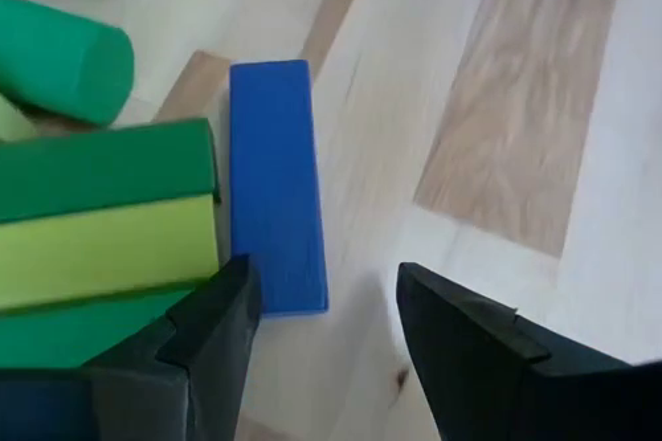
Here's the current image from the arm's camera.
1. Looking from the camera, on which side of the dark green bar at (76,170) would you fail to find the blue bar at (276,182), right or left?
left
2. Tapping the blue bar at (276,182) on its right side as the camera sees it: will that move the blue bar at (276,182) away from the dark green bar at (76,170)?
no
